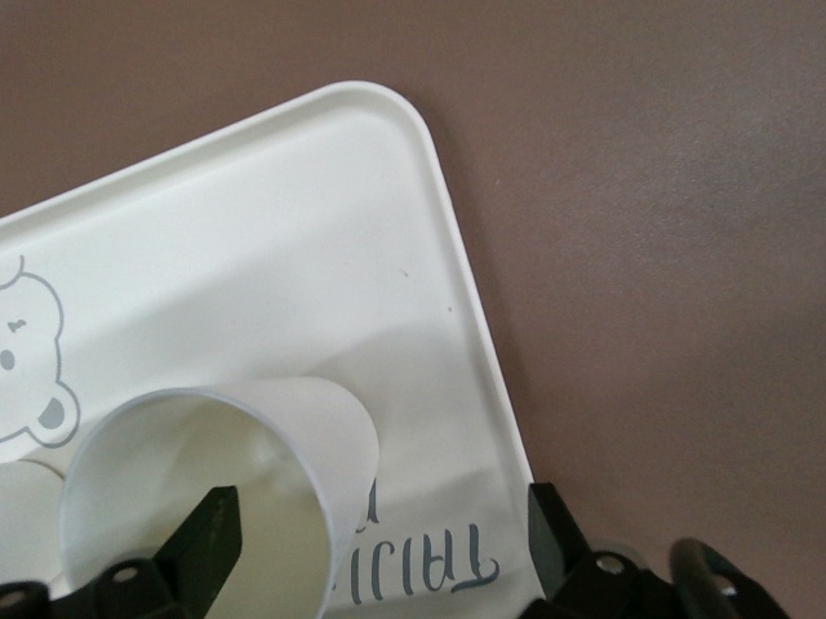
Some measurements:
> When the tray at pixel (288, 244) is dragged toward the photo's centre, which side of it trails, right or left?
left
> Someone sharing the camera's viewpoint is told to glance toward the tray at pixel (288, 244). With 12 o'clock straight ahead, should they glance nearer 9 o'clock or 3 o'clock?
9 o'clock
